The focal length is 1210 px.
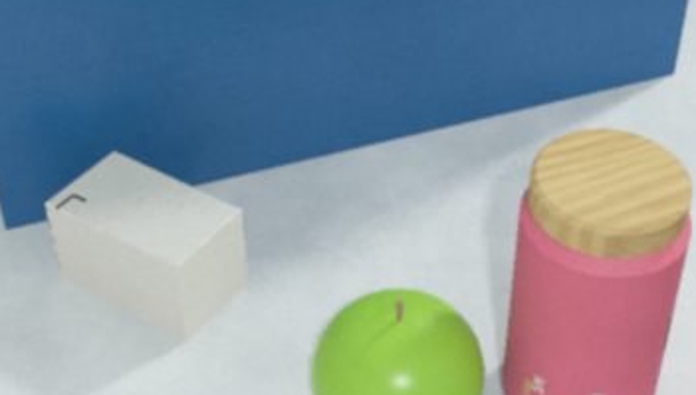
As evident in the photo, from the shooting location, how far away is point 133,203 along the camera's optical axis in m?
0.554

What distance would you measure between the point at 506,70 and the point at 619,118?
0.073 meters

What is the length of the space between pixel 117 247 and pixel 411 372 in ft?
0.501

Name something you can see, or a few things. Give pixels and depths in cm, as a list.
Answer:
- box (149, 245): 53.4 cm
- jar (595, 284): 43.8 cm

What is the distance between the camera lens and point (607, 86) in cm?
69.1

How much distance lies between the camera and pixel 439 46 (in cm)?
62.9

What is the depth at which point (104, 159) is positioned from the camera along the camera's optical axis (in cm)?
57.7

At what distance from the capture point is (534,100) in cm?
67.8

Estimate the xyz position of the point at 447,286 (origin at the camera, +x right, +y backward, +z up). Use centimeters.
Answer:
(4.7, -57.7, -4.2)

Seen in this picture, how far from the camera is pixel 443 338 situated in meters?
0.472

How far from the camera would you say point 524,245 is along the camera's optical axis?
45.7 cm

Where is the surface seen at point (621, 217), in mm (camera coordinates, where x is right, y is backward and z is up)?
(98, -429, -7)

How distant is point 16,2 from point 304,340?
19.2 cm

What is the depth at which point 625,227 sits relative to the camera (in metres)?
0.425

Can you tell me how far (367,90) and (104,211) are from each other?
15.5 cm
